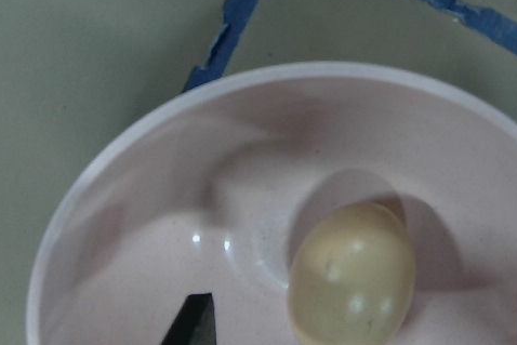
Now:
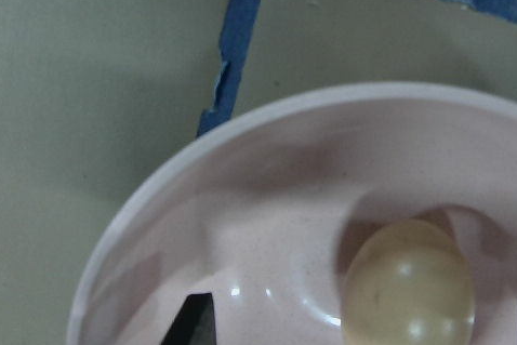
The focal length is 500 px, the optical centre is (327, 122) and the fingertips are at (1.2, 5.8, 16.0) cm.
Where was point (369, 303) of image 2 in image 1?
[320, 270]
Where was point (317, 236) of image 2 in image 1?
[279, 205]
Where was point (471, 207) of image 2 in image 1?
[425, 202]
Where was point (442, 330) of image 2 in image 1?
[382, 306]
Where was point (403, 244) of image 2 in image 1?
[360, 223]
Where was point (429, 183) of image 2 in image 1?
[393, 173]
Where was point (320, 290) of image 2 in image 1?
[272, 256]
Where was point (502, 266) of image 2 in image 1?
[443, 260]
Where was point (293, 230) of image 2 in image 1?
[258, 196]
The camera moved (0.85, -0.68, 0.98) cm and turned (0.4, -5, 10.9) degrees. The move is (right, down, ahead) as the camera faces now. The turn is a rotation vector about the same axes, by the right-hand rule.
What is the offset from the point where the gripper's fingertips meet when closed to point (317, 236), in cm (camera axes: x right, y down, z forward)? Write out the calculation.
Match in image 1: (279, 205)
Lens distortion: small
Without the rotation = (279, 205) rotated by (-0.4, 5, -10.9) degrees = (339, 212)
Disparity in y = 212 − 236 = -24 px
Pixels from centre = 212 − 122 = 90 px
Depth = (focal length × move down − pixels from centre × move ahead) / disparity = (500 × (-0.68) − 90 × 0.98) / (-24) = (-340 − 88.2) / (-24) = -428.2 / (-24) = 17.8 cm
Right of the camera = (x − centre x) × depth / focal length = (317 − 327) × 17.8 / 500 = -0.4 cm
Down from the camera = (y − centre y) × depth / focal length = (236 − 122) × 17.8 / 500 = 4.1 cm
From the fingertips = (right, down, depth) − fingertips = (-0.4, 4.1, 17.8) − (1.2, 5.8, 16.0) = (-1.6, -1.7, 1.8) cm
Is that point where the fingertips would close? no
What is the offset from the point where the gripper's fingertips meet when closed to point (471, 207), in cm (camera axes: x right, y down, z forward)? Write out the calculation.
Match in image 1: (425, 202)
Lens distortion: small
Without the rotation = (425, 202) rotated by (-0.4, 5, -10.9) degrees = (485, 183)
Disparity in y = 183 − 207 = -24 px
Pixels from centre = 183 − 122 = 61 px
Depth = (focal length × move down − pixels from centre × move ahead) / disparity = (500 × (-0.68) − 61 × 0.98) / (-24) = (-340 − 59.78) / (-24) = -399.78 / (-24) = 16.7 cm
Right of the camera = (x − centre x) × depth / focal length = (471 − 327) × 16.7 / 500 = 4.8 cm
Down from the camera = (y − centre y) × depth / focal length = (207 − 122) × 16.7 / 500 = 2.8 cm
From the fingertips = (right, down, depth) − fingertips = (4.8, 2.8, 16.7) − (1.2, 5.8, 16.0) = (3.6, -3.0, 0.7) cm
Is that point where the fingertips would close? no
